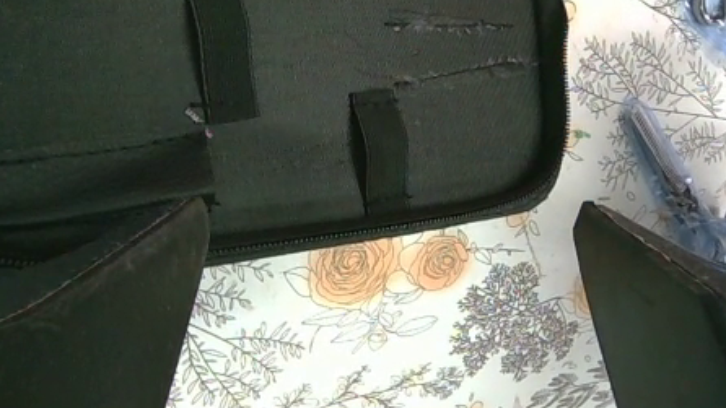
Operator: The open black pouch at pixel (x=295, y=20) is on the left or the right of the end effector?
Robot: Left, that's it.
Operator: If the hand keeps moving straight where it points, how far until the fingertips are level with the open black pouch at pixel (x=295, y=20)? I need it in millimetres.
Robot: 75 millimetres or so.
